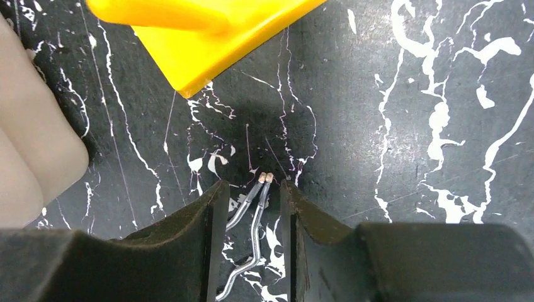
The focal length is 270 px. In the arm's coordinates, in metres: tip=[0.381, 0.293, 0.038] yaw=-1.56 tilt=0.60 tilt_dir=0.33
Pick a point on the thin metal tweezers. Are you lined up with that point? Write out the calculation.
Thin metal tweezers: pixel (266, 177)
Going straight down, the gripper lands at: (255, 181)
Offset right in the image ~ 0.006 m
Offset up in the image ~ 0.003 m
Image right, in the arm's axes = (cos(yaw), sin(yaw)) = (cos(-1.56), sin(-1.56)) = (0.011, -1.000)
Image up, in the arm's axes = (-sin(yaw), cos(yaw)) = (1.000, 0.011)
Move = offset right * image right + offset up * image up = 0.006 * (0.011, -1.000) + 0.003 * (1.000, 0.011) = (0.003, -0.006) m
Target = tip + move = (0.381, 0.293) + (0.003, -0.006) = (0.384, 0.287) m
Length of the move = sqrt(0.003**2 + (-0.006)**2) = 0.007 m
Lined up (within 0.02 m)? 0.007 < 0.02, so yes
